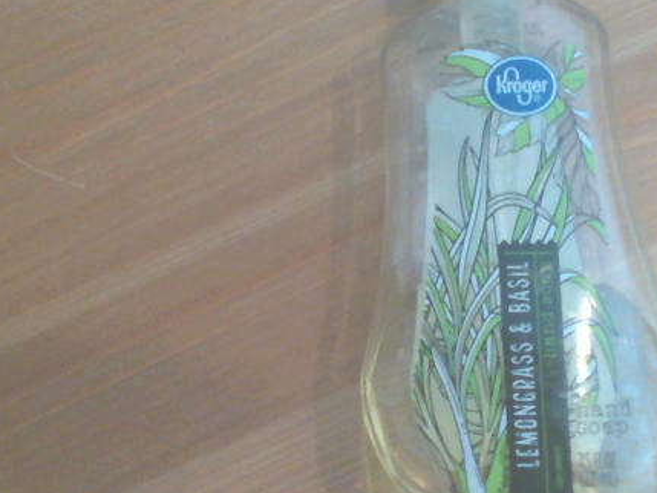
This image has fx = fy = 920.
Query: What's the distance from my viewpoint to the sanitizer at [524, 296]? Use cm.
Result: 19.9 cm
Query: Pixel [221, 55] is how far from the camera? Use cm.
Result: 25.0 cm
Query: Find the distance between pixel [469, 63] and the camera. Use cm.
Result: 20.7 cm
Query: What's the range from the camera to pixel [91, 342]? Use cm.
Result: 24.5 cm
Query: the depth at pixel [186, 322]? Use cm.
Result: 24.3 cm
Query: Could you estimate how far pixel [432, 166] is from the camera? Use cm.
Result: 20.8 cm
